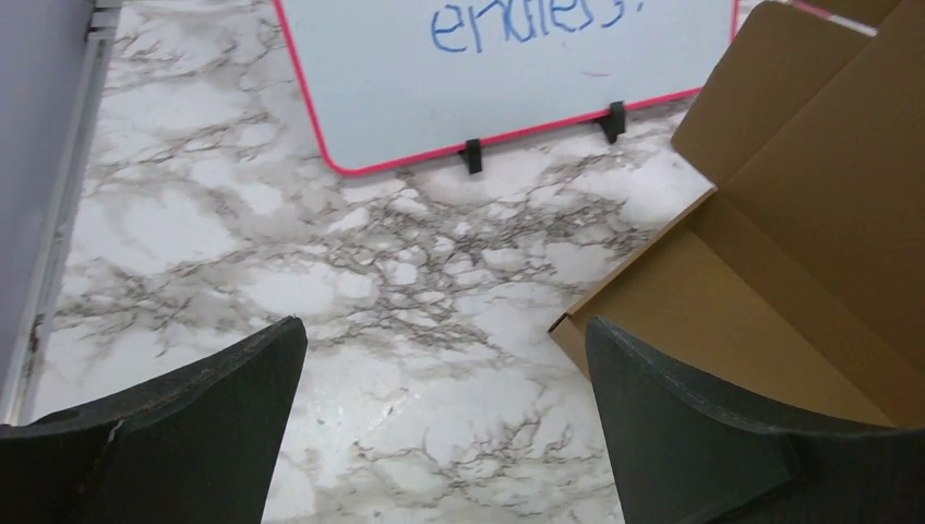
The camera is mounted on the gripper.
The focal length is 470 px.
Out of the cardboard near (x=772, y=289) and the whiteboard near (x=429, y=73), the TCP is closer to the whiteboard.
